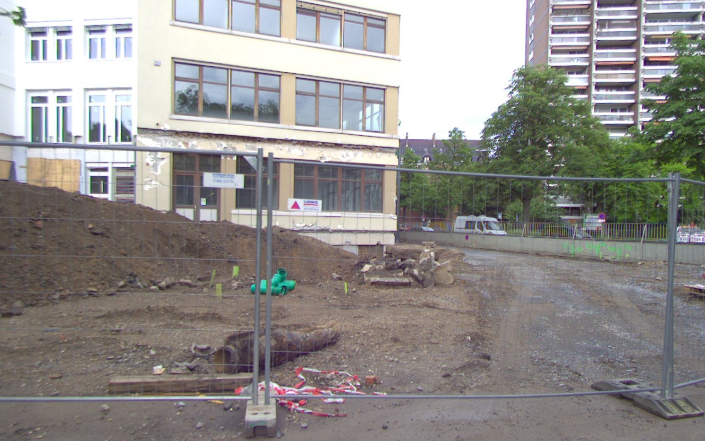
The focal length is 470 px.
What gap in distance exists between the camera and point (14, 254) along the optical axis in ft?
27.9

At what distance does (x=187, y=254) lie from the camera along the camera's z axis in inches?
490

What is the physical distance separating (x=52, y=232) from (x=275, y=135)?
14.9m

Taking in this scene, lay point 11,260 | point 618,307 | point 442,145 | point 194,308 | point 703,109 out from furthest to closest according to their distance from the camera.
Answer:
1. point 442,145
2. point 703,109
3. point 618,307
4. point 11,260
5. point 194,308

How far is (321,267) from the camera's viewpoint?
13308 mm

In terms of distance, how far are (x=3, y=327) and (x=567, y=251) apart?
25789mm

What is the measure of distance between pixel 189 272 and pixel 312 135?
13.8 metres

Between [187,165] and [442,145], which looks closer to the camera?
[187,165]

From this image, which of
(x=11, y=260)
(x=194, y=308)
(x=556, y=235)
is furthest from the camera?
(x=556, y=235)

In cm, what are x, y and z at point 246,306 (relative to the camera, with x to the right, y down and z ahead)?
(-185, 145, 814)

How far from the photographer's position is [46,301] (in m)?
7.82

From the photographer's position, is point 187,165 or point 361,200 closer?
point 361,200

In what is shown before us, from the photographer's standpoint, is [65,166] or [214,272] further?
[65,166]

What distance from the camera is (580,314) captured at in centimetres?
882

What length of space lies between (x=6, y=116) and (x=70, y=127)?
3988mm

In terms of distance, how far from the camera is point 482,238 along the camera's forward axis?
33.1 metres

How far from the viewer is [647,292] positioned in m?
11.6

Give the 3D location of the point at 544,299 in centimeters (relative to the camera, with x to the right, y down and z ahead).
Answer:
(424, 169, 1033)

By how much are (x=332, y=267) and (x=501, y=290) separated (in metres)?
4.68

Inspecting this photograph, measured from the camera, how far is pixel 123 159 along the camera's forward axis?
2739cm

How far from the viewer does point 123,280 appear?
9507 mm

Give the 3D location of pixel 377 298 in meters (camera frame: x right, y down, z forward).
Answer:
(0.51, 1.52, 9.42)

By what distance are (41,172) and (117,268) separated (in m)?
23.0
